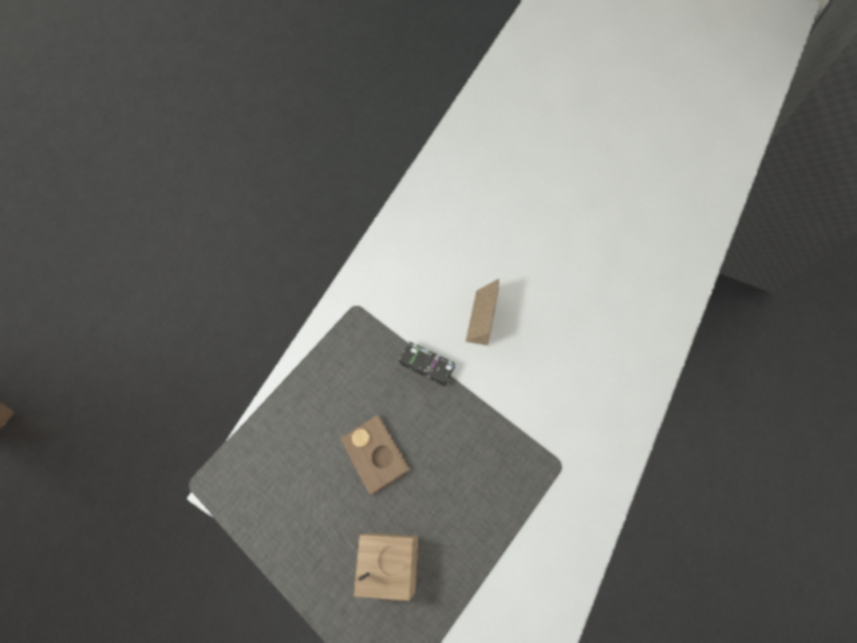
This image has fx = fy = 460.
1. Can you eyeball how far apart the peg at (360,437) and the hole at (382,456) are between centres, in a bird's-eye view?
0.042 m
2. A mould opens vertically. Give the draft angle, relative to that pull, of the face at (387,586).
90°
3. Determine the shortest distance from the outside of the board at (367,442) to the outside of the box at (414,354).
0.086 m
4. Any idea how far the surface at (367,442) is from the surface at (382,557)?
0.154 m
